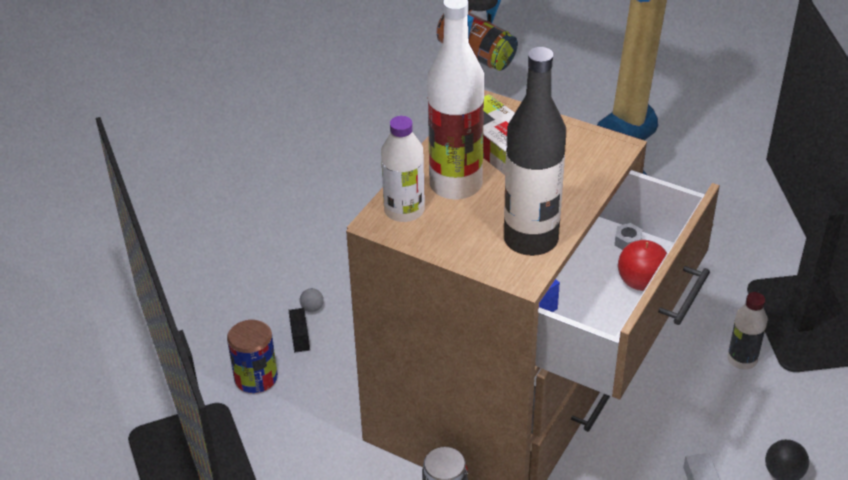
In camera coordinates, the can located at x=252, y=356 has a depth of 2.12 m.
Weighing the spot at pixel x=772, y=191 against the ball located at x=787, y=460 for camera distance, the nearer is the ball located at x=787, y=460.
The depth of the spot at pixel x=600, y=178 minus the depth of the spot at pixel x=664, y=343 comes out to -0.38 m.
